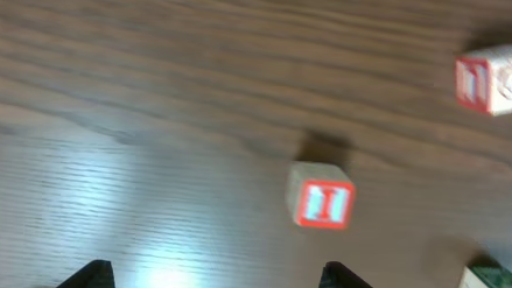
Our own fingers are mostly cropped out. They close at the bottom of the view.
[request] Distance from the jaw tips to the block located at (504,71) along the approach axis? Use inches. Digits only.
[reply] 5.0
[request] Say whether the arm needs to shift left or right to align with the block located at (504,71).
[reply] right
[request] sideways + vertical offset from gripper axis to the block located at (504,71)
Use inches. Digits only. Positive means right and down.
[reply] 6.2, -0.8
